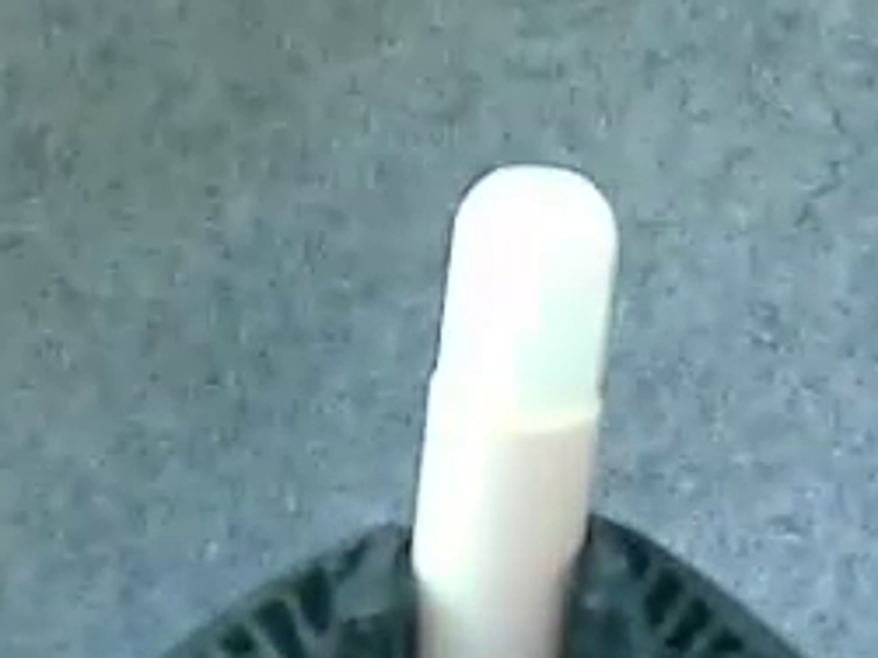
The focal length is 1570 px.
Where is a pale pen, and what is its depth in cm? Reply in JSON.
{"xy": [512, 446], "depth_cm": 11.6}
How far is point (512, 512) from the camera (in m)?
0.118
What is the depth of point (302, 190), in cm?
38.3
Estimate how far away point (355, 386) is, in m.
0.372
